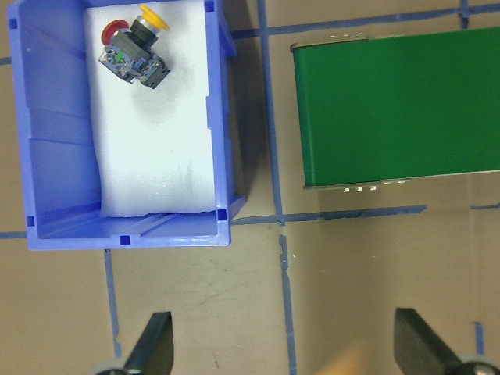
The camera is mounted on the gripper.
Query: How far do the fingertips need to slide left or right to match up with the blue bin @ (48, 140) (centimeters)? Number only. Count right as positive.
Result: -22.5
Query: How far do the fingertips need to slide left or right to match up with the red cap @ (114, 30) (centimeters)? Number only. Count right as positive.
Result: -17.1
Query: How far do the fingertips need to slide left or right to match up with the yellow mushroom cap @ (155, 16) (centimeters)? Number only. Count right as positive.
Result: -11.5
Query: How far do the fingertips need to slide left or right to match up with the buttons (centimeters)? Number only. Positive means right.
Result: -13.9
